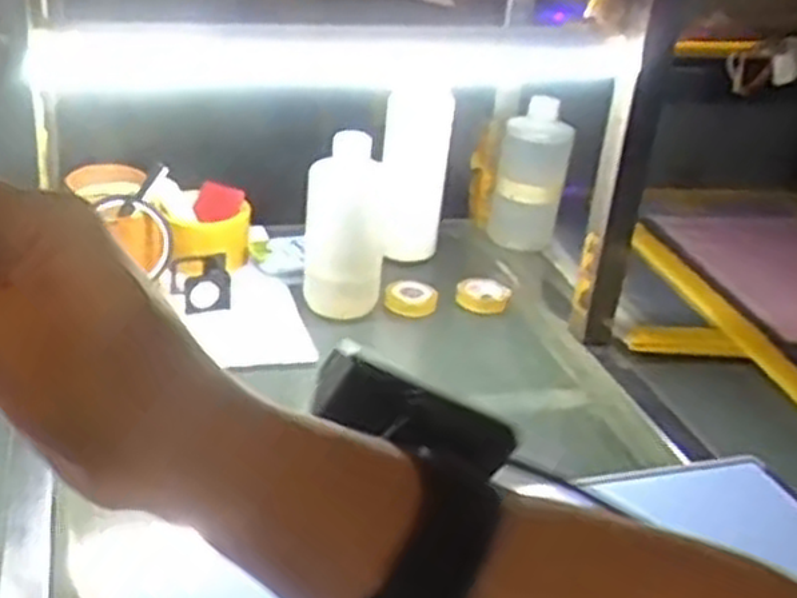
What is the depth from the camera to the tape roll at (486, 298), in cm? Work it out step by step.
Opposite edges: (454, 295), (511, 295)
Physical span across the view ~ 5.9 cm
Span in the image = 511 - 454 = 57 px
Focal length ~ 970 px
Depth = focal length * physical span / span in the image = 970 * 5.9 / 57 = 100.4 cm
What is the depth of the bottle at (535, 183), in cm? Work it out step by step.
Opposite edges: (548, 95), (515, 251)
Physical span across the view ~ 18.6 cm
Span in the image = sqrt((548 - 515)**2 + (251 - 95)**2) = 159 px
Depth = focal length * physical span / span in the image = 970 * 18.6 / 159 = 113.5 cm
